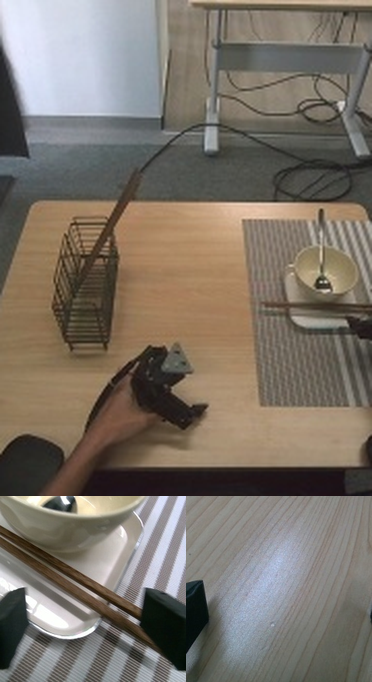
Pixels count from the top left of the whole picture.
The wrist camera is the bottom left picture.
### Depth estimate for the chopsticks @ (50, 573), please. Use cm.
12.0

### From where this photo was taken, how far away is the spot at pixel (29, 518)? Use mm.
93

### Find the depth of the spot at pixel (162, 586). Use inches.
6.7

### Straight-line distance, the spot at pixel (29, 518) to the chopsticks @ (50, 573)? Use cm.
4.1

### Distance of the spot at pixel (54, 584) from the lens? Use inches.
5.5

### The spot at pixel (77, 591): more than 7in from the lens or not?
No.

